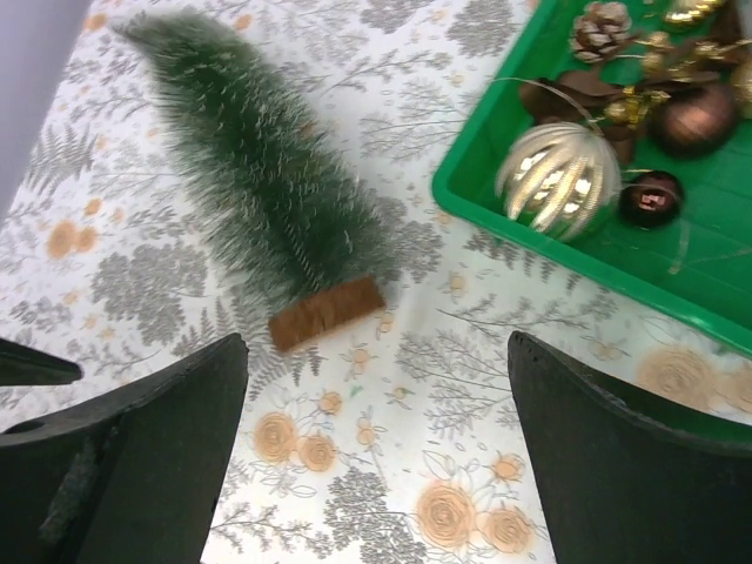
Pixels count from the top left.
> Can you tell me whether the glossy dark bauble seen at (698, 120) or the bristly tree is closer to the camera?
the glossy dark bauble
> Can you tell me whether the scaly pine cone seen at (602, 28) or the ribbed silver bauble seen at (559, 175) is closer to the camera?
the ribbed silver bauble
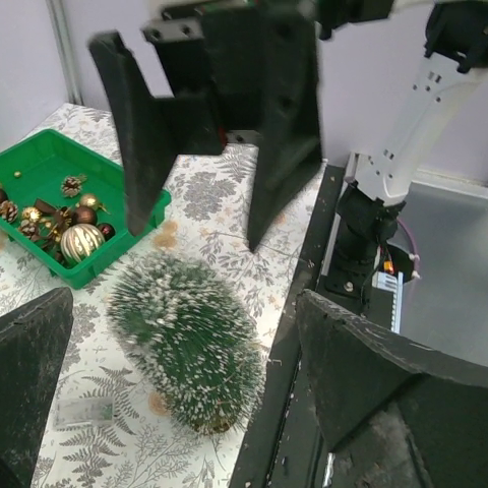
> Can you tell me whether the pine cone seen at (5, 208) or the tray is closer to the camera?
the pine cone
